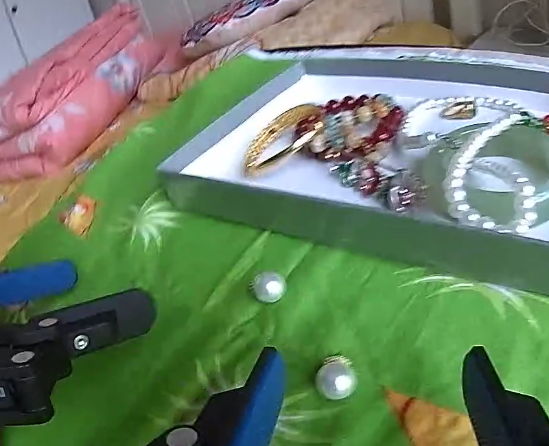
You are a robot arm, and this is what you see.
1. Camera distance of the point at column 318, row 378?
The depth is 14.3 cm.
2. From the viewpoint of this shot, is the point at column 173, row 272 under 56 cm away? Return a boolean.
True
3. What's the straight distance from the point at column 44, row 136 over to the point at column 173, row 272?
My estimate is 91.1 cm.
